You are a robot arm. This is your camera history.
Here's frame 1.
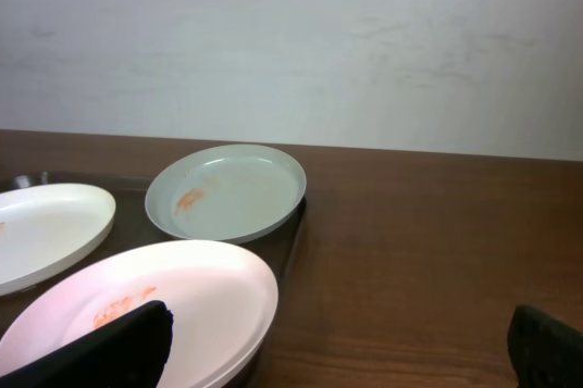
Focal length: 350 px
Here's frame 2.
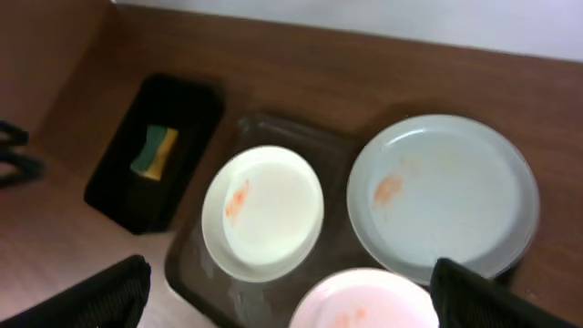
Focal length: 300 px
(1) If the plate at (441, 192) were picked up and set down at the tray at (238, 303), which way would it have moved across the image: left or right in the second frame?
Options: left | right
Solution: left
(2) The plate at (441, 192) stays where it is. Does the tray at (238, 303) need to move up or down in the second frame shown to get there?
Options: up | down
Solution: up
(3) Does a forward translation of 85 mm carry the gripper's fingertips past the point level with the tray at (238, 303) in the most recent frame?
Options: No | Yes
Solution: No
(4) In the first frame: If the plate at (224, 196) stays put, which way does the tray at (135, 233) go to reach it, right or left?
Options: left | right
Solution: right
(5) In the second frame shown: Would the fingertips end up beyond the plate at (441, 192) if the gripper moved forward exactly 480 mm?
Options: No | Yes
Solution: Yes
